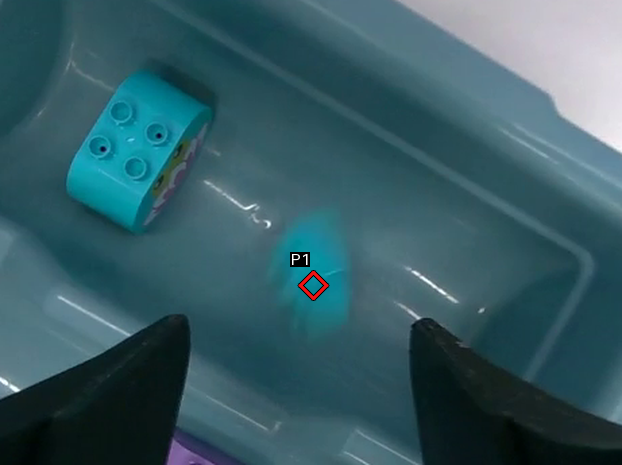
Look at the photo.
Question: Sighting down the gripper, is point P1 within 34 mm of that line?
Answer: No.

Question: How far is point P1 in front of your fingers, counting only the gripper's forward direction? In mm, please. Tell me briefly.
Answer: Roughly 62 mm ahead of the tips.

